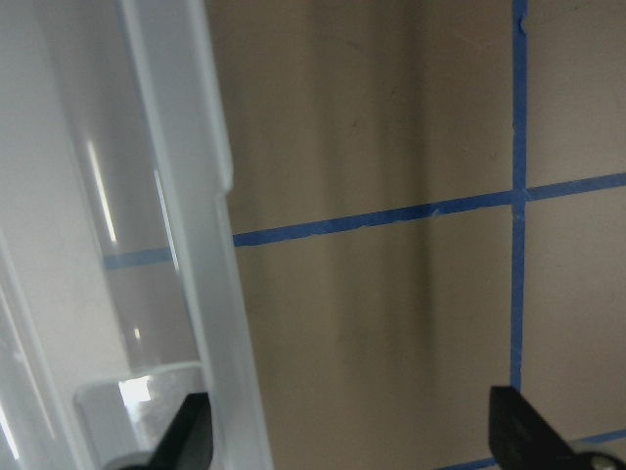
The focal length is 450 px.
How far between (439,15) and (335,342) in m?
0.24

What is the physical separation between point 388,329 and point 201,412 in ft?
0.77

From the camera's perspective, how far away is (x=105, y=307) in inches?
12.45

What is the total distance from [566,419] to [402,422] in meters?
0.15

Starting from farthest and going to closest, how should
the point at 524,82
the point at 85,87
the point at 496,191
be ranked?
the point at 496,191 > the point at 524,82 > the point at 85,87

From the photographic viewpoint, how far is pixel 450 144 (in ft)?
1.01

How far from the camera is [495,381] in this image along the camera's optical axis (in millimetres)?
375

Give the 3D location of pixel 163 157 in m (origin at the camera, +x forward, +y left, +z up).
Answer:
(0.290, 0.096, 0.050)

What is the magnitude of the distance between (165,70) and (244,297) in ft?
0.52

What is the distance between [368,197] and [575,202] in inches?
6.11

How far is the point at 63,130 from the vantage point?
0.28 metres

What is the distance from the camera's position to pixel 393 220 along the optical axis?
0.32m

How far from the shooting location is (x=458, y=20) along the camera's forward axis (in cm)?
28.5

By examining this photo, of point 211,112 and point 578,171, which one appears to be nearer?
point 211,112

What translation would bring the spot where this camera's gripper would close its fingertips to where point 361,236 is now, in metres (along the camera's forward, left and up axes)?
(0.162, -0.021, 0.057)

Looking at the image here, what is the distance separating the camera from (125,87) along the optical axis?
0.28 metres

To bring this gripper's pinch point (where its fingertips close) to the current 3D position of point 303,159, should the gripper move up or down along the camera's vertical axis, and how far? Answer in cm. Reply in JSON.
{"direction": "up", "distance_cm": 10.8}

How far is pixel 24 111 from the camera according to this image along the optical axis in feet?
0.89

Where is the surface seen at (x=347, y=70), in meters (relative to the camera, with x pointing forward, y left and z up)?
(0.287, -0.021, 0.103)

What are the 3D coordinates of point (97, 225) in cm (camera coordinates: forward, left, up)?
(29.8, 14.3, 0.6)

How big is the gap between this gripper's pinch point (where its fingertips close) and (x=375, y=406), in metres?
0.23

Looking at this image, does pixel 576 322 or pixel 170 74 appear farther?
pixel 576 322

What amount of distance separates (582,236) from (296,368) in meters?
0.24

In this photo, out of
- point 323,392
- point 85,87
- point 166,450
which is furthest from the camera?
point 323,392

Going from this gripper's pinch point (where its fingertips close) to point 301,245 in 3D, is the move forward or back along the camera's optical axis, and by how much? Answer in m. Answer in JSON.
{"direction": "forward", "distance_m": 0.159}

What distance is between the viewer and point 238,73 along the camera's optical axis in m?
0.28
